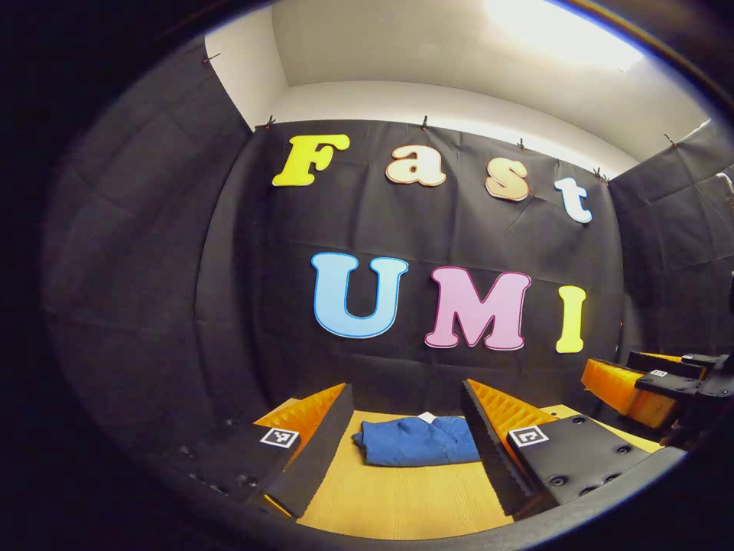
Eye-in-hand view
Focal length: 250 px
**Question:** Identify the one closer to the camera: the surface at (402, 424) or the surface at (494, 343).
**Answer:** the surface at (402, 424)

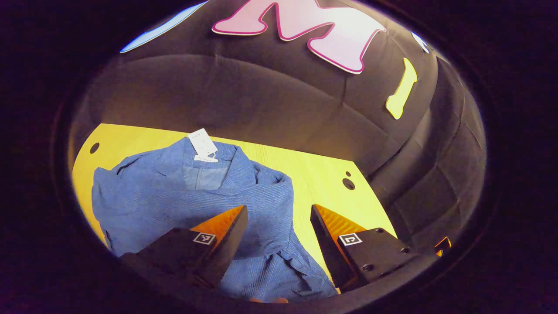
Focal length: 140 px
**Question:** Identify the one closer to the camera: the surface at (344, 163) or the surface at (240, 156).
**Answer:** the surface at (240, 156)

